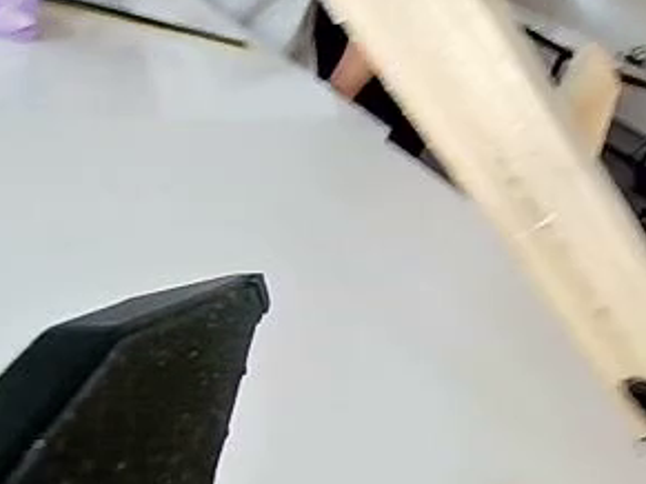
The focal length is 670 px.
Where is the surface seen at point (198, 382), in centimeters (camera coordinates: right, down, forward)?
(-1.4, 1.6, 8.3)

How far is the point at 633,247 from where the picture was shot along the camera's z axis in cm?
20.5

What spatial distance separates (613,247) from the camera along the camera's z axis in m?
0.21

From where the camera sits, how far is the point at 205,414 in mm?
85

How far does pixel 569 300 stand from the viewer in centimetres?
21.9

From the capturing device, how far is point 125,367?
0.07 meters

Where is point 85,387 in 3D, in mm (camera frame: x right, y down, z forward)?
(-20, 13, 67)

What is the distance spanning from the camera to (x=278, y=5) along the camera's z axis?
1.19 meters

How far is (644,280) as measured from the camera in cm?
20.6

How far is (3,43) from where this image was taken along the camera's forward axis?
693mm

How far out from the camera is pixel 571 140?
0.659 ft

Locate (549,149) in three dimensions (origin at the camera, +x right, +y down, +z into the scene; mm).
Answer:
(69, -29, 200)
